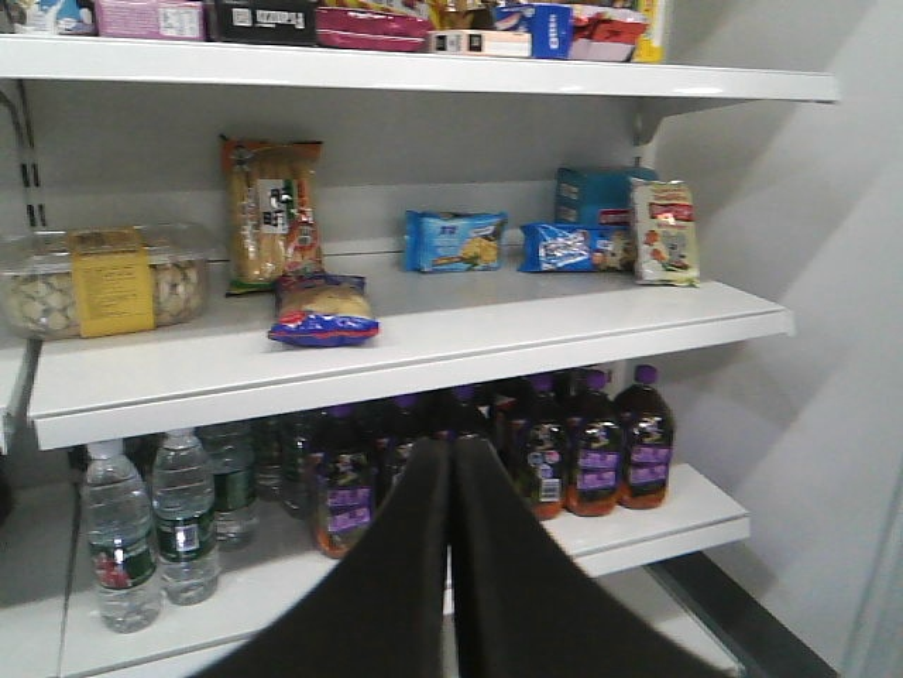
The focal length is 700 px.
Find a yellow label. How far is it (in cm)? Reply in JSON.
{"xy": [110, 267], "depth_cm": 71.5}
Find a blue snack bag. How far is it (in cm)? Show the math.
Location: (443, 240)
Endpoints: (405, 241), (500, 242)
Apparent size = √((500 − 405)² + (242 − 241)²) = 95 px
True size ≈ 14.1 cm
Distance from the camera = focal length × true size ÷ apparent size = 700 × 14.1 ÷ 95 = 103.9 cm
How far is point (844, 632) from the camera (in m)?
1.02
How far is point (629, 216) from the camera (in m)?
1.05
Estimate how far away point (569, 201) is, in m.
1.11
